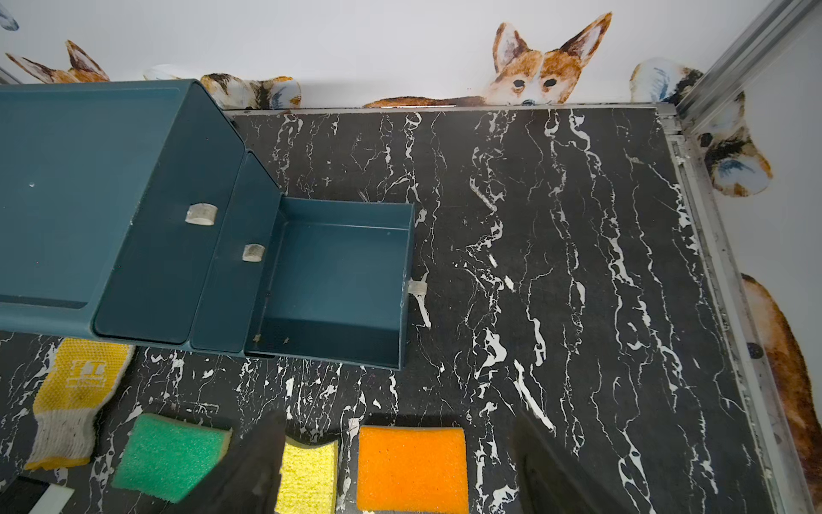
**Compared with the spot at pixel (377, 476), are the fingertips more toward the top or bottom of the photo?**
top

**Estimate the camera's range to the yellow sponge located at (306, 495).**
301 millimetres

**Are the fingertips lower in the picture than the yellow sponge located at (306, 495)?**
no

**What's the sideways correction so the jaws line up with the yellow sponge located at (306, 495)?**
left by 98 millimetres

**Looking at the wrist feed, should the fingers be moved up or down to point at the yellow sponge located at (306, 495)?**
down

